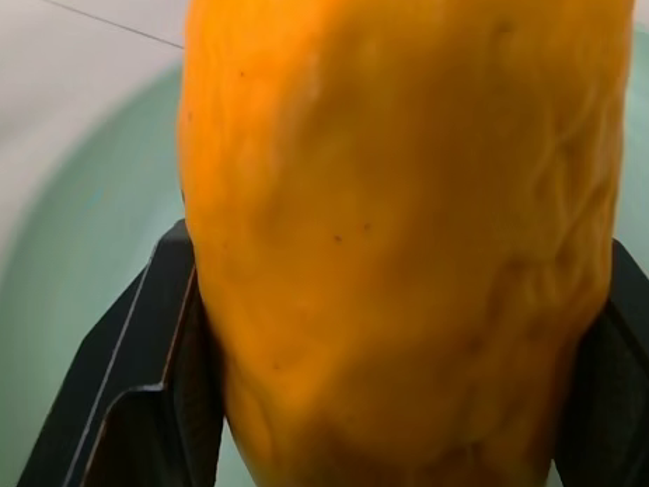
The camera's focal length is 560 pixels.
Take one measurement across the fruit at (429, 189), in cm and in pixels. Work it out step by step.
Real size ≈ 4.8 cm
Edges: (182, 189), (617, 189)
Size in the image = 617 − 182 = 435 px
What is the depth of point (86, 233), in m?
0.164
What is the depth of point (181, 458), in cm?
6.0
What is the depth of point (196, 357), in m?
0.064
